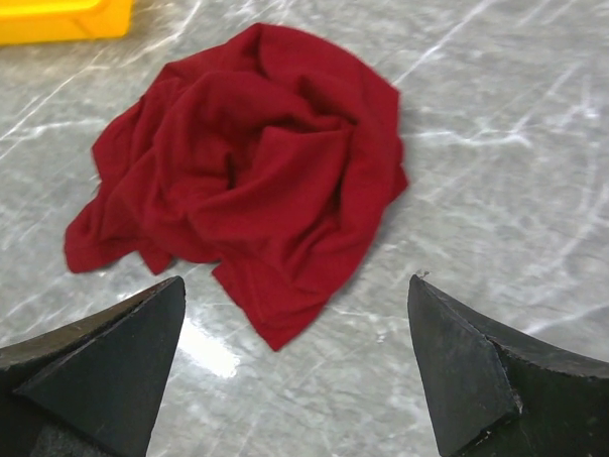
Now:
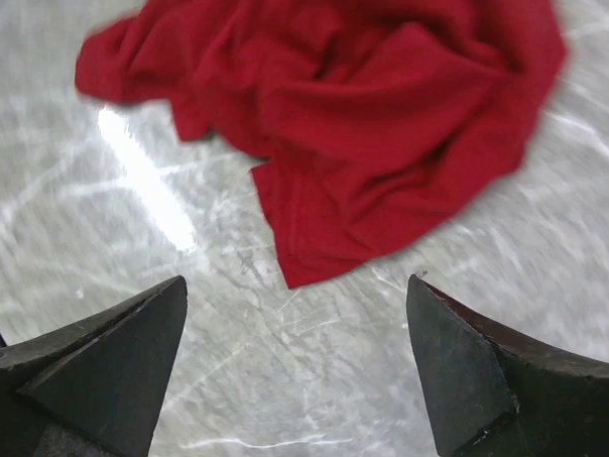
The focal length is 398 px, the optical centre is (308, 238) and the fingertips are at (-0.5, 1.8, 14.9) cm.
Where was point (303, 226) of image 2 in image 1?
[263, 297]
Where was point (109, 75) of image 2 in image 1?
[88, 250]
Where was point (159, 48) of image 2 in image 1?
[115, 216]
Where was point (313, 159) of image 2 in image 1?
[247, 246]
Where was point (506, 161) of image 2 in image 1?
[389, 184]
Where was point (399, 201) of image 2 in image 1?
[324, 247]
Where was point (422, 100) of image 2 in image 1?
[300, 171]
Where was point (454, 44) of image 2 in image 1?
[304, 126]
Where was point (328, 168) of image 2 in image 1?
[259, 248]
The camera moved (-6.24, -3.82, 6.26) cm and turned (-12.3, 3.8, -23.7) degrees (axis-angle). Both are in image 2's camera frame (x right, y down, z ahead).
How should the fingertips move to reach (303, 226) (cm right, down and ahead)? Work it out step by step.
Match in image 1: (263, 297)
Lens distortion: small
With the camera's turn undone = (263, 297) rotated by (12.3, -3.8, 23.7) degrees = (234, 185)
Disparity in x = 234 - 303 = -69 px
Pixels from centre = 234 - 308 = -74 px
Depth = (focal length · move right - pixels from centre · move ahead) / disparity = (398 · (-6.24) - (-74) · 6.26) / (-69) = (-2483.52 - (-463.24)) / (-69) = -2020.28 / (-69) = 29.3 cm
Right of the camera = (x - centre x) · depth / focal length = (303 - 308) · 29.3 / 398 = -0.4 cm
Down from the camera = (y - centre y) · depth / focal length = (226 - 238) · 29.3 / 398 = -0.9 cm
Offset = (right, down, depth) - fingertips = (-0.4, -0.9, 29.3) - (-0.5, 1.8, 14.9) = (0.1, -2.7, 14.4) cm
Would the fingertips close on that exact spot? no
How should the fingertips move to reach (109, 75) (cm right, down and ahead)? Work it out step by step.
Match in image 1: (88, 250)
Lens distortion: small
With the camera's turn undone = (88, 250) rotated by (12.3, -3.8, 23.7) degrees = (76, 61)
Disparity in x = 76 - 109 = -33 px
Pixels from centre = 76 - 308 = -232 px
Depth = (focal length · move right - pixels from centre · move ahead) / disparity = (398 · (-6.24) - (-232) · 6.26) / (-33) = (-2483.52 - (-1452.32)) / (-33) = -1031.2 / (-33) = 31.2 cm
Right of the camera ≈ -15.8 cm
Down from the camera ≈ -12.9 cm
Offset = (right, down, depth) - fingertips = (-15.8, -12.9, 31.2) - (-0.5, 1.8, 14.9) = (-15.3, -14.7, 16.3) cm
Would the fingertips close on that exact spot? no
